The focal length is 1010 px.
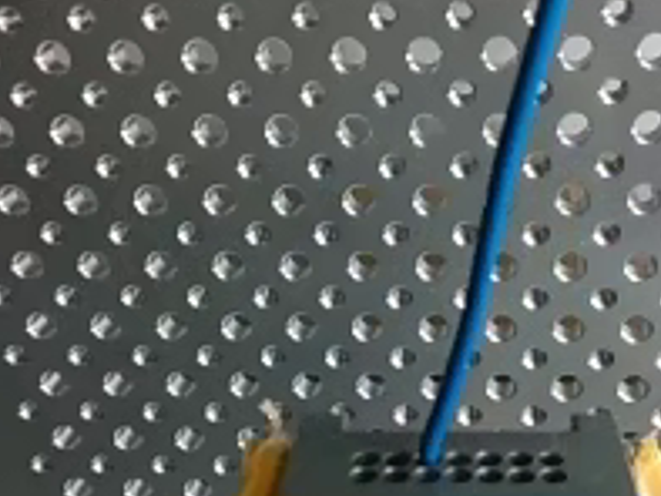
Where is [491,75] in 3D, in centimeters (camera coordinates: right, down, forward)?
(4.3, -4.6, 26.9)

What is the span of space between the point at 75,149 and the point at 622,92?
5.98 inches

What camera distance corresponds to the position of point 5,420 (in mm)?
336

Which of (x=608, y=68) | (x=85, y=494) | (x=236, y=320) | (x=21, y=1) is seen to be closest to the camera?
(x=608, y=68)

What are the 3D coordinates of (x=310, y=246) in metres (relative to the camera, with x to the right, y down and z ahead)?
(-0.006, 0.000, 0.296)

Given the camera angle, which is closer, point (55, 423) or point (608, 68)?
point (608, 68)

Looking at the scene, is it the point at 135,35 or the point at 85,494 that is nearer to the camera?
the point at 135,35

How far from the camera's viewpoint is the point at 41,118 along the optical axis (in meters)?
0.295

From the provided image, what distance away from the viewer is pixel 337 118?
0.281m

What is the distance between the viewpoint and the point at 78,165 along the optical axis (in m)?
0.298

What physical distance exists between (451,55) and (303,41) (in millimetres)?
39

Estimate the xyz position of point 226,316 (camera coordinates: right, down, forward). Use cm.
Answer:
(-3.1, 2.1, 30.9)

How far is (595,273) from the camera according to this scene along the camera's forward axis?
285mm

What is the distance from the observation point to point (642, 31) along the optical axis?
25.9cm

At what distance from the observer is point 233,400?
12.58 inches

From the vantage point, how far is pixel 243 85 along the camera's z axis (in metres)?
0.284

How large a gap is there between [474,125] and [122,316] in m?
0.122

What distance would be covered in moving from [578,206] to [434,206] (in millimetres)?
41

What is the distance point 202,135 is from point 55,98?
41 mm

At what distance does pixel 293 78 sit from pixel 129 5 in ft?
0.151

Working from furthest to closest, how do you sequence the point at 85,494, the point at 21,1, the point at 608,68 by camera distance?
the point at 85,494
the point at 21,1
the point at 608,68

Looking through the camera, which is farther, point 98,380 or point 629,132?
point 98,380

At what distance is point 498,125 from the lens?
27.6 centimetres
